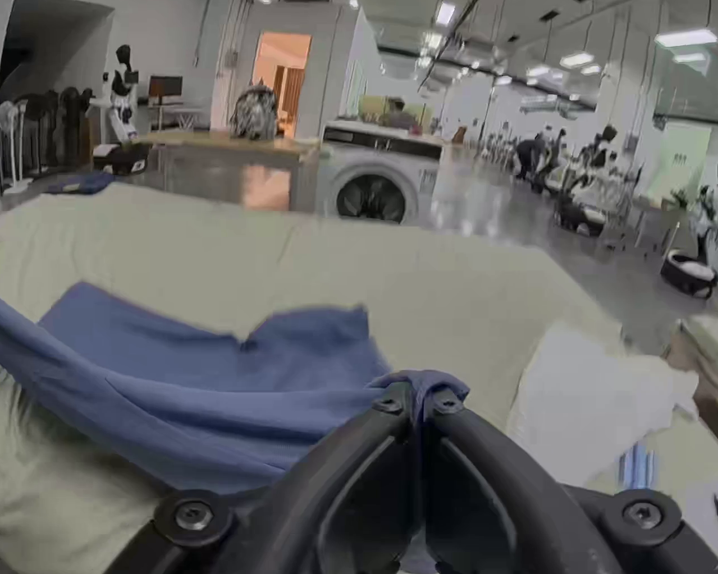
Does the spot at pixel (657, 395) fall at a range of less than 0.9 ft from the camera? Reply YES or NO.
NO
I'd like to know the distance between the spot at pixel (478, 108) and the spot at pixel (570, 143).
7.6 ft
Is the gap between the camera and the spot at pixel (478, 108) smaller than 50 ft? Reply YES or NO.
YES
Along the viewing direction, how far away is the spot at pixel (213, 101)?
16.6 ft
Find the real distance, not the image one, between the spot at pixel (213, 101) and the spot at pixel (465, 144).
18.4 ft
